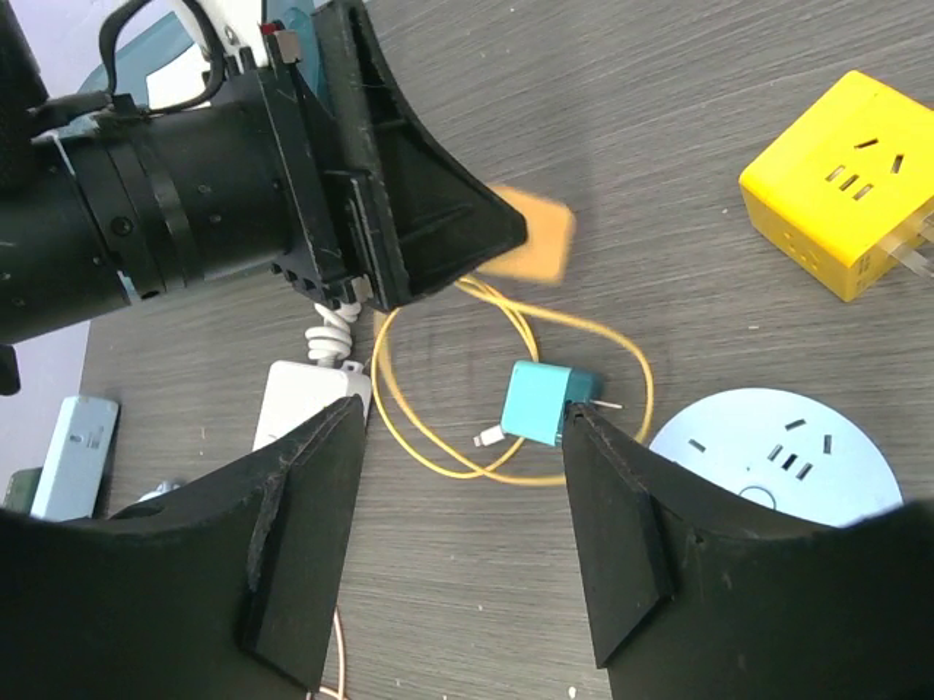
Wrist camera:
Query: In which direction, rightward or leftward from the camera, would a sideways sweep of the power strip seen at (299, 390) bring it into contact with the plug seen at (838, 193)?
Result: rightward
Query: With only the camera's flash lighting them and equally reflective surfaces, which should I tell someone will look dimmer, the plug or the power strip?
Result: the power strip
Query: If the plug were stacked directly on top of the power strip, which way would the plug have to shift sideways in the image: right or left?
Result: left
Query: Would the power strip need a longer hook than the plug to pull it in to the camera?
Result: yes
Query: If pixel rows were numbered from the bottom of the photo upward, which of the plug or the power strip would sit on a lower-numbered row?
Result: the power strip
